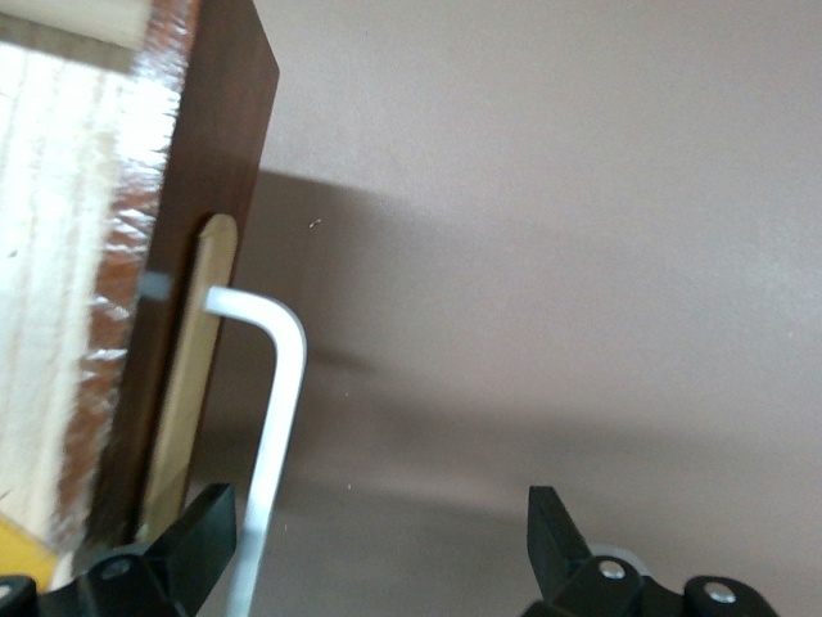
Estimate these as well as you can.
The lateral correction needed for the white loop handle at 278,386 is to the left.
